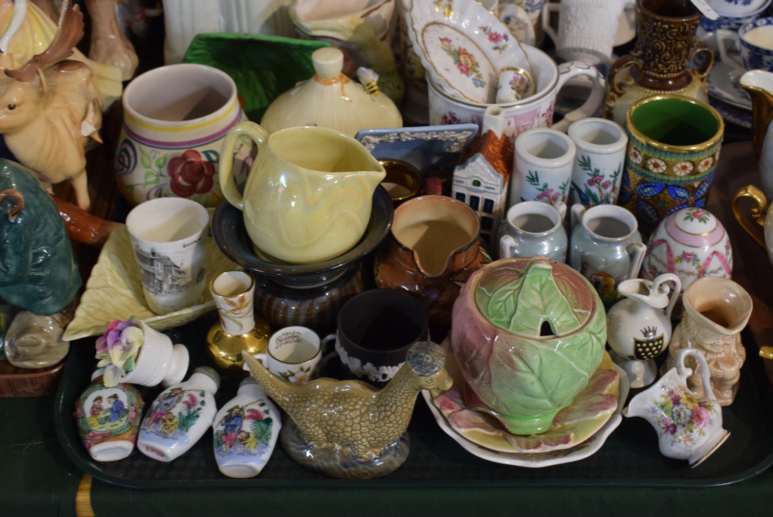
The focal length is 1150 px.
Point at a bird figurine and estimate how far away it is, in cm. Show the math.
Pixel: (354, 415)
Opposite edges: (280, 435), (450, 387)
Span in the image = sqrt((450 - 280)**2 + (435 - 387)**2) = 177 px
Physical span ~ 14.1 cm
Depth = focal length * physical span / span in the image = 1150 * 14.1 / 177 = 91.6 cm
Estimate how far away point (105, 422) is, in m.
0.962
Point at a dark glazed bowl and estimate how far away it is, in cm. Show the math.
Pixel: (298, 272)
Opposite edges: (221, 250), (383, 239)
Span in the image = sqrt((383 - 221)**2 + (250 - 239)**2) = 162 px
Physical span ~ 13.9 cm
Depth = focal length * physical span / span in the image = 1150 * 13.9 / 162 = 98.7 cm
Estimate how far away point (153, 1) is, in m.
1.379
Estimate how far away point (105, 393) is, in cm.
98.1
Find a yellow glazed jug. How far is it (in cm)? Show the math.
Pixel: (302, 191)
Opposite edges: (220, 155), (369, 219)
Span in the image = sqrt((369 - 220)**2 + (219 - 155)**2) = 162 px
Physical span ~ 13.4 cm
Depth = focal length * physical span / span in the image = 1150 * 13.4 / 162 = 95.1 cm
